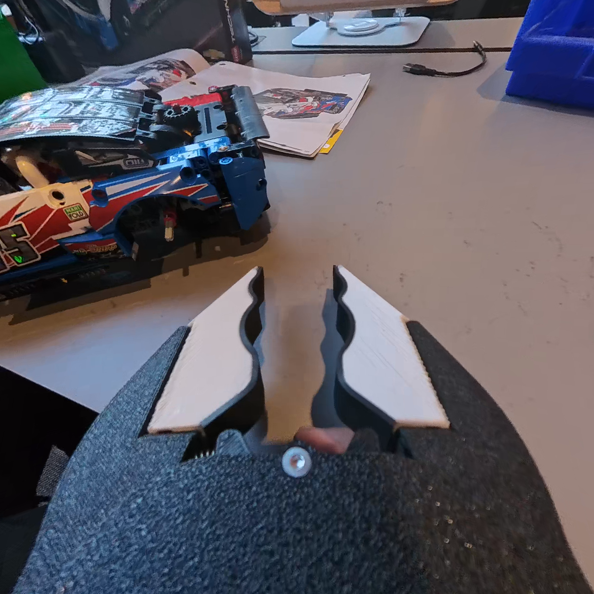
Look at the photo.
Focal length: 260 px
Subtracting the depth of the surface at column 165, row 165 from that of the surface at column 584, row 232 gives 3.2 cm.
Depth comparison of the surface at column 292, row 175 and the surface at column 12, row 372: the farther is the surface at column 292, row 175.
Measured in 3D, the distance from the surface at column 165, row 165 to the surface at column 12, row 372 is 16.1 cm.
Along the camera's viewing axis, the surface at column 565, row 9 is 31.4 cm out.
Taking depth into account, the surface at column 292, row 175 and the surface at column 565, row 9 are 41.4 cm apart.
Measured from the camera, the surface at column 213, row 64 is 43.3 cm away.
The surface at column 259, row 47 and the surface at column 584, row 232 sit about 59.6 cm from each other.
